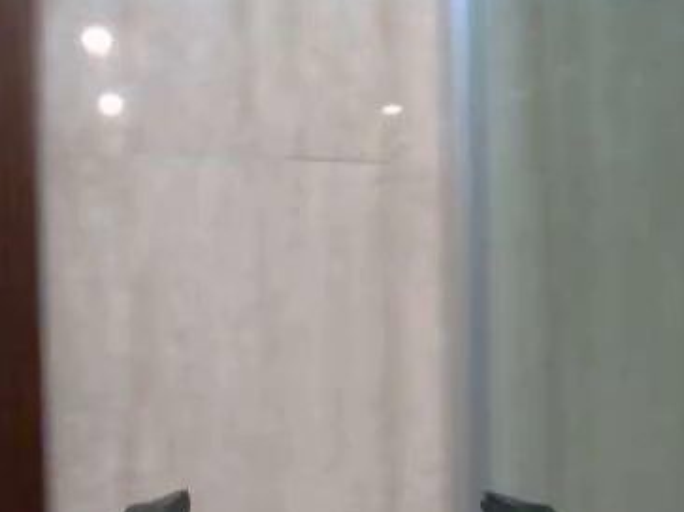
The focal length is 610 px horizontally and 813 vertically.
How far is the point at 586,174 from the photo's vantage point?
2.117 feet

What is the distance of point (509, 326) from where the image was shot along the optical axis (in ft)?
2.557

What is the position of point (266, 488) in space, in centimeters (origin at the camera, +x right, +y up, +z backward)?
(-9.4, -21.4, -74.2)

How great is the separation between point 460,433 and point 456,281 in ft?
0.485

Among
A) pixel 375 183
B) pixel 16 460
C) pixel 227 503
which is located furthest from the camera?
pixel 375 183

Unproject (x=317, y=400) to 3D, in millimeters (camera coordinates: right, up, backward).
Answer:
(-33, -135, -766)

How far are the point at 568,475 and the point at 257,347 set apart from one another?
366 millimetres

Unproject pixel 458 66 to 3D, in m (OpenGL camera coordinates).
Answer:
(0.147, 0.182, -0.816)

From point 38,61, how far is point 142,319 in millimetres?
241

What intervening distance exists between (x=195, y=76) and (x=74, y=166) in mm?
160

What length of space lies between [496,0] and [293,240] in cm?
35.1

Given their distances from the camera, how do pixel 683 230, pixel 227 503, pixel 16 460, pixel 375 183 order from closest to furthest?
pixel 683 230 < pixel 16 460 < pixel 227 503 < pixel 375 183

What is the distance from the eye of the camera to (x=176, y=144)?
0.724m

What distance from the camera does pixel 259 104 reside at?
0.757 m

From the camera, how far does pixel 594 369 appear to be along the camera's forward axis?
62.7 cm

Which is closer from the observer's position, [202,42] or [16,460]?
[16,460]

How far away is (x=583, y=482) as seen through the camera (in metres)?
0.636

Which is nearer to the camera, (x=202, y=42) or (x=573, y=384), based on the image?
(x=573, y=384)

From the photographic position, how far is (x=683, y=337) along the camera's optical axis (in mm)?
528

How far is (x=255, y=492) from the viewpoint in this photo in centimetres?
73.8

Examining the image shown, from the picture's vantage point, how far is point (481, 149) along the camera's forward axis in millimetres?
809

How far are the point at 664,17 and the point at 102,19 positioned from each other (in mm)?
573

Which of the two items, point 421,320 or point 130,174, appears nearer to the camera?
point 130,174
